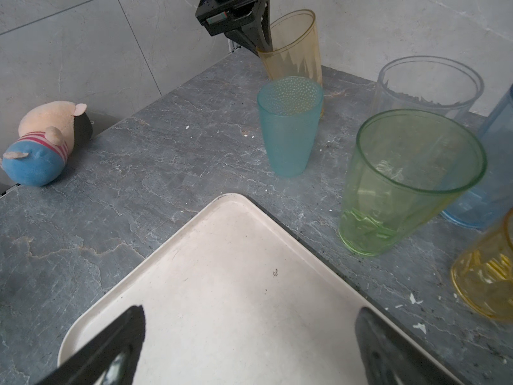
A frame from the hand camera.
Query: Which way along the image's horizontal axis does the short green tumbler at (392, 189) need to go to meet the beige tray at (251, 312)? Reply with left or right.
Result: left
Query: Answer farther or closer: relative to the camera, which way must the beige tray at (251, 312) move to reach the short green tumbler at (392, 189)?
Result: closer
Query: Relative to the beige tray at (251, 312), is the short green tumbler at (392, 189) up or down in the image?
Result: up
